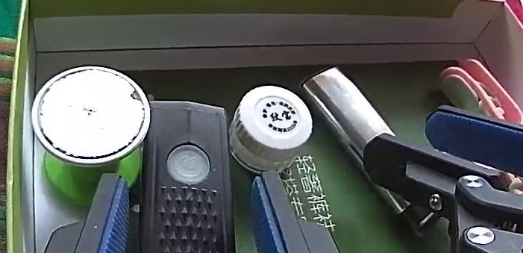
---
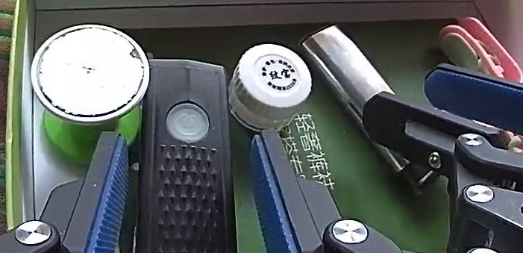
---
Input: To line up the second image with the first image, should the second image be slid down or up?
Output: Down
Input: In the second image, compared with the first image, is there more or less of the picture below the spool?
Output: More
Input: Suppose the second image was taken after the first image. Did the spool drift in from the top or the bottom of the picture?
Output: The bottom
